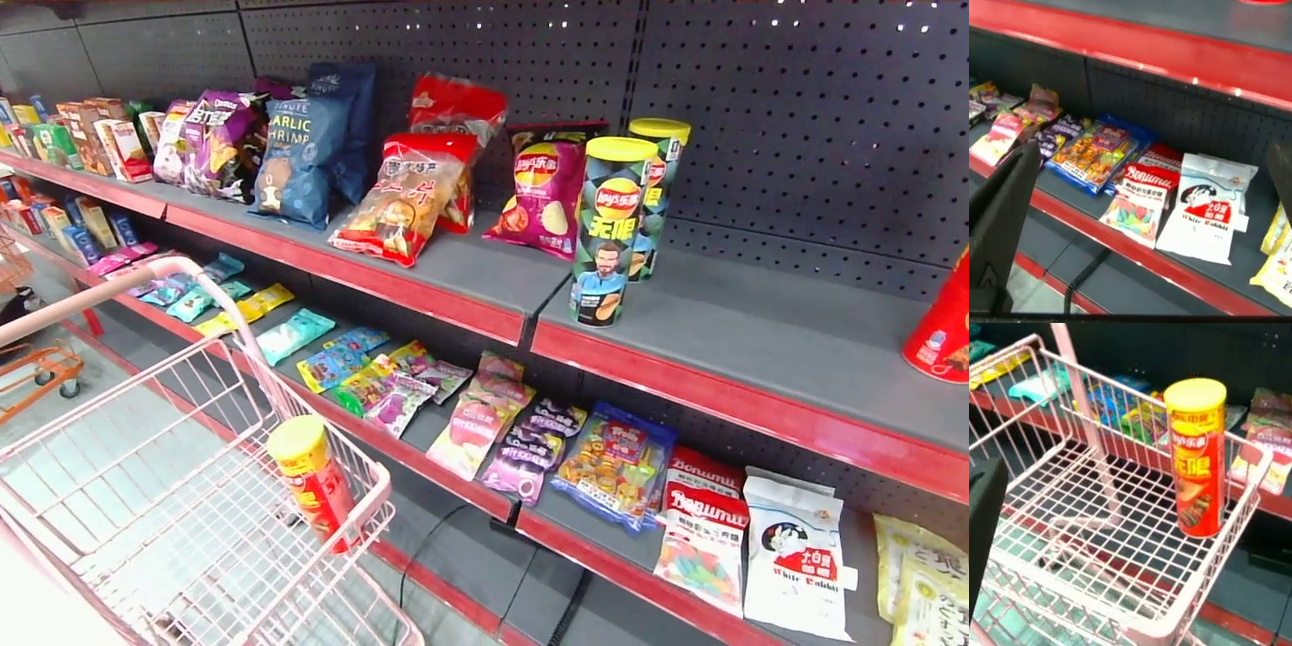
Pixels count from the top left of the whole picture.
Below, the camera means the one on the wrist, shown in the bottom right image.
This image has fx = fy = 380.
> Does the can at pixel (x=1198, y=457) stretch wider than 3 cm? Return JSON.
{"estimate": true}
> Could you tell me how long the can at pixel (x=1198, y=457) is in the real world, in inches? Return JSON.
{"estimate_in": 8.3}
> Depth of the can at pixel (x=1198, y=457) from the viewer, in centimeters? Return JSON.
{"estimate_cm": 45.2}
